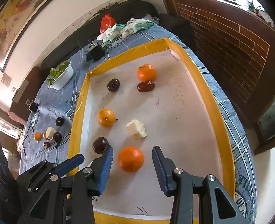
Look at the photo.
am i right that the orange seen at (x=131, y=159) is further from camera than the yellow-rimmed white tray seen at (x=77, y=111)

Nope

Is it the spot at pixel (x=129, y=165) or the spot at pixel (x=209, y=82) that's farther from the camera? Use a full sentence.

Comparing the spot at pixel (x=129, y=165) with the spot at pixel (x=209, y=82), the object at greater depth is the spot at pixel (x=209, y=82).

Order the spot at pixel (x=136, y=34) and the spot at pixel (x=122, y=164) by distance to the camera: which is closest? Use a full sentence.

Checking the spot at pixel (x=136, y=34) against the spot at pixel (x=122, y=164), the one with less depth is the spot at pixel (x=122, y=164).

camera to the spot at pixel (x=114, y=157) distance pls
Use a full sentence.

The spot at pixel (x=114, y=157) lies at roughly 0.175 metres from the camera.

Between the orange seen at (x=131, y=159) and the yellow-rimmed white tray seen at (x=77, y=111), what's the distance? Use a full sentence.

The estimated distance from the yellow-rimmed white tray seen at (x=77, y=111) to the orange seen at (x=131, y=159) is 0.157 metres.

